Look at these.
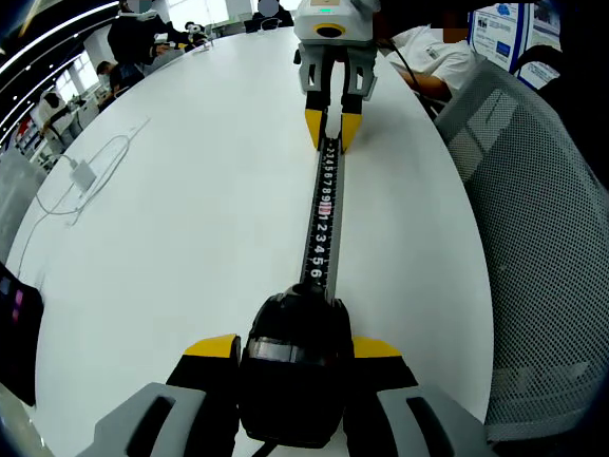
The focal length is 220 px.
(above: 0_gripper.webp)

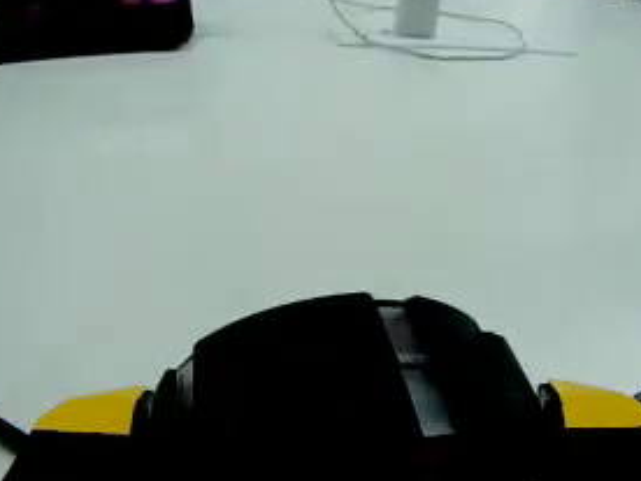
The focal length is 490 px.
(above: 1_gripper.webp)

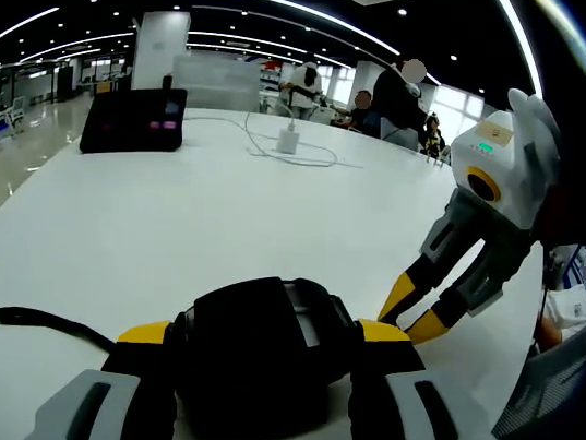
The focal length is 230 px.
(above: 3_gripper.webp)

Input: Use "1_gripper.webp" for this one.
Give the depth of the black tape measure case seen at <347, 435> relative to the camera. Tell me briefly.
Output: About 7.8 centimeters from the camera.
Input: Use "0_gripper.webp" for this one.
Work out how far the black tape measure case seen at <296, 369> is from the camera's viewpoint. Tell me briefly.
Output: 7.3 centimeters from the camera.
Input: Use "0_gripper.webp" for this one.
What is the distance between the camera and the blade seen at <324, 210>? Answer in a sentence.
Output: It's roughly 20.6 centimeters from the lens.
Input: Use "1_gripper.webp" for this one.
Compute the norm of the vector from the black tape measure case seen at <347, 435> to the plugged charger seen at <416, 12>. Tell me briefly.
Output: Close to 48.3 centimeters.
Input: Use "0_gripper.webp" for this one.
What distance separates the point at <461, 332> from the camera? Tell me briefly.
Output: 13.7 centimeters from the camera.
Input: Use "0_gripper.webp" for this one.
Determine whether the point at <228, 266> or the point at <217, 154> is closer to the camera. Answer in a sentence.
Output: The point at <228, 266> is in front.
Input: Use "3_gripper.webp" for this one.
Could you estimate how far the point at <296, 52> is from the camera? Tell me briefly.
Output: Depth: 501.7 centimeters.
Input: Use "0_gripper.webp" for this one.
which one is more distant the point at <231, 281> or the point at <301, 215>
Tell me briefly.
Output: The point at <301, 215>.
